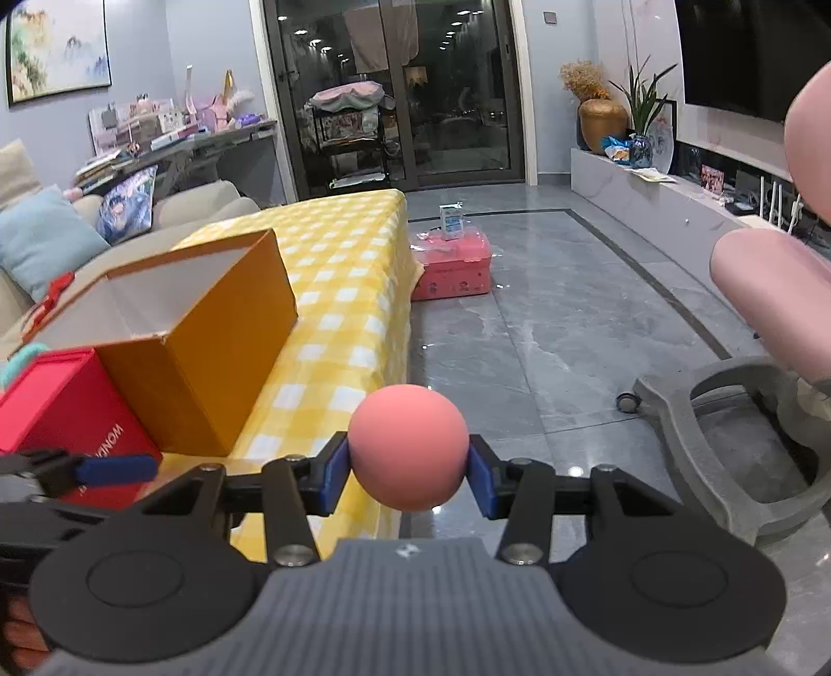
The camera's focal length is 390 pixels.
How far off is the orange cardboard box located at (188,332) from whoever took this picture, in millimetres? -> About 239 mm
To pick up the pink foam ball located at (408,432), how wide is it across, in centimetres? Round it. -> About 4 cm
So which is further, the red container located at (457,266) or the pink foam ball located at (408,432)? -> The red container
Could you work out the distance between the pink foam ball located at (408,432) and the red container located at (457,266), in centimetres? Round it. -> About 110 cm
